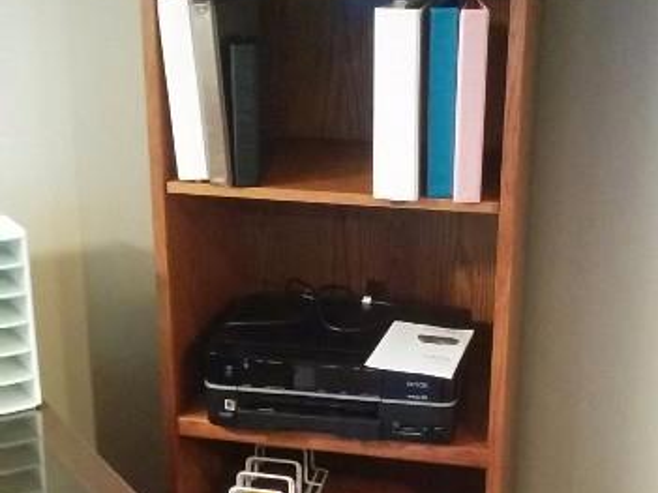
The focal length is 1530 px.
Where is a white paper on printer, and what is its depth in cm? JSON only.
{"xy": [420, 349], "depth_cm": 249.7}
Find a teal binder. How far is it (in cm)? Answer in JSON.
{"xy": [441, 100], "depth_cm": 229.7}
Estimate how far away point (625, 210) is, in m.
2.664
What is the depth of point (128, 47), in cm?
270.6
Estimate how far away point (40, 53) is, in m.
2.642
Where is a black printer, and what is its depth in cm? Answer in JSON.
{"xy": [327, 366], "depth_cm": 245.6}
